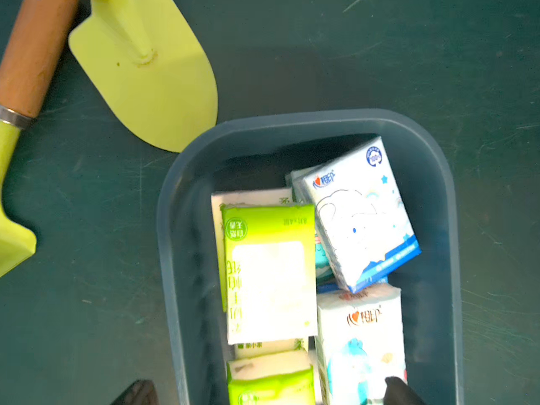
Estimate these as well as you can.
Break down the path from the hand to the yellow-green shovel at <142, 68> into its three gripper-frame parts.
(a) left by 8.2 centimeters; up by 8.6 centimeters; forward by 14.0 centimeters
(b) left by 8.2 centimeters; down by 8.6 centimeters; forward by 14.0 centimeters
(c) right by 8.2 centimeters; down by 8.6 centimeters; forward by 14.0 centimeters
(d) right by 8.2 centimeters; up by 8.6 centimeters; forward by 14.0 centimeters
Answer: a
Do you need to move left to be aligned with the blue packet at <360, 351>?
(a) No
(b) Yes
Answer: a
How far away is the green packet at <269, 272> from the hand's fingertips?
(a) 31.1 centimeters
(b) 7.0 centimeters
(c) 3.4 centimeters
(d) 14.8 centimeters
Answer: b
how far till the fingertips are even with the blue packet at <360, 351>
(a) 8.3 centimeters
(b) 5.8 centimeters
Answer: b
